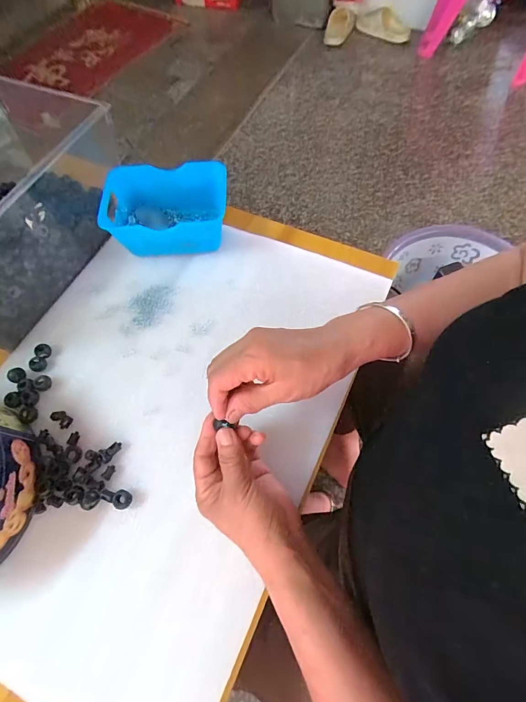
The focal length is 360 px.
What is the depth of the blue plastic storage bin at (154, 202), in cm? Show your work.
Endpoints: (98, 208), (226, 207)
Physical size: about 16.5 cm
Apparent size = sqrt((226 - 98)^2 + (208 - 207)^2) = 128 px
Distance from the camera = focal length * physical size / apparent size = 360 * 16.5 / 128 = 46.4 cm
